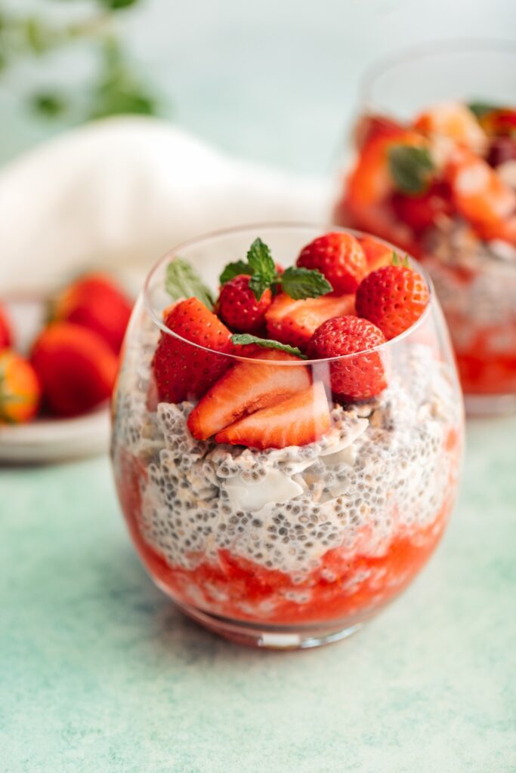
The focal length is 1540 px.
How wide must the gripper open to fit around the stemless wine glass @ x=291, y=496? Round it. 10 centimetres
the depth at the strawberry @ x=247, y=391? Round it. 39 centimetres
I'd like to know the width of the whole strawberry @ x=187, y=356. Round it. 3 centimetres
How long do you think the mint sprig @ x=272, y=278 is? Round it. 3 centimetres
